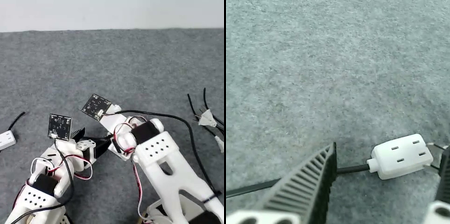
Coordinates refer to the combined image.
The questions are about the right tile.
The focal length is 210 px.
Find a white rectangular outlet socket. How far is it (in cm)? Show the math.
Location: (401, 155)
Endpoints: (369, 167), (427, 147)
Apparent span = √((427 - 369)² + (167 - 147)²) = 61 px
Real span ≈ 4.7 cm
Distance = focal length · real span / apparent span = 210 · 4.7 / 61 = 16.2 cm
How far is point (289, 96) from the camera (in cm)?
18.9
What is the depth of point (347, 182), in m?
0.160
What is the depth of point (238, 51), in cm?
20.3
